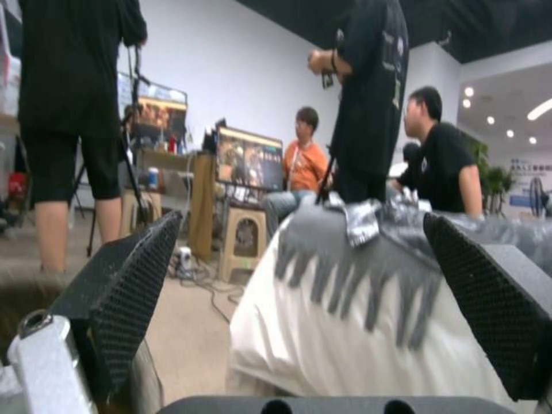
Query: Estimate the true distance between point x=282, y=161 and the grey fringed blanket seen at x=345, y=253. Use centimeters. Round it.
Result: My estimate is 155 cm.
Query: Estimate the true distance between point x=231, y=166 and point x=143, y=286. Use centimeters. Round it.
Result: My estimate is 174 cm.
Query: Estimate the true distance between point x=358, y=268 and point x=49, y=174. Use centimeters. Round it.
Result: My estimate is 127 cm.
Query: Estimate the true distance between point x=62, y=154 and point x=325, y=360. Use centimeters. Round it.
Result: My estimate is 124 cm.
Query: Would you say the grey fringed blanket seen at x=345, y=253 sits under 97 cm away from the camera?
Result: yes
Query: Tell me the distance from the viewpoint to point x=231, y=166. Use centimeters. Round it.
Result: Looks like 180 cm.
